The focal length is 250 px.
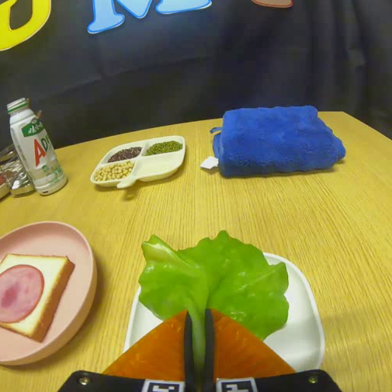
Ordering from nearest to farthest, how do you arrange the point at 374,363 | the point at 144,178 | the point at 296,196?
the point at 374,363 → the point at 296,196 → the point at 144,178

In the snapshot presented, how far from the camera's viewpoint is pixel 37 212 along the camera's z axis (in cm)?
37.2

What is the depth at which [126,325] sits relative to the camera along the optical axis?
0.184m

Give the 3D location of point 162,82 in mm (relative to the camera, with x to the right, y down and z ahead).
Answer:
(-95, -369, 651)

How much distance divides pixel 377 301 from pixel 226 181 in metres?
0.266

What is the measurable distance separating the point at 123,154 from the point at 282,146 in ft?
0.954

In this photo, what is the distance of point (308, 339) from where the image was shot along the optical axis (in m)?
0.136

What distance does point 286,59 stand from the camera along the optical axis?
614 mm

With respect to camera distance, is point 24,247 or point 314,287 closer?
point 314,287

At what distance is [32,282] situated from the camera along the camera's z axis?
193 mm

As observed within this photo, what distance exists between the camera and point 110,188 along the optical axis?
15.67 inches

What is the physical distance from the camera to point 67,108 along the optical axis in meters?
0.666

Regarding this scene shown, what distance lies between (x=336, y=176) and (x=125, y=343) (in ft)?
1.181

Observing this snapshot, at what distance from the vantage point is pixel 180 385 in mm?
62

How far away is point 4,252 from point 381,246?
17.83 inches

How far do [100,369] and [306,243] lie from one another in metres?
0.234

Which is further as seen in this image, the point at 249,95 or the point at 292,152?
the point at 249,95

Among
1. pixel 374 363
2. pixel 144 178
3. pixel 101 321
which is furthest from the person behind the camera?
pixel 144 178

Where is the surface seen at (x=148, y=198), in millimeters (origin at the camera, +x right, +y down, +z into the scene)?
(-67, 3, 356)

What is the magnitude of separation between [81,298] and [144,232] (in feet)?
0.388

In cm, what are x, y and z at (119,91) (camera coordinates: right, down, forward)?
(-21.9, -35.0, 65.5)

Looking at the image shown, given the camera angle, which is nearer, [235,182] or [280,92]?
[235,182]

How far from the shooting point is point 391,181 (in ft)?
1.007
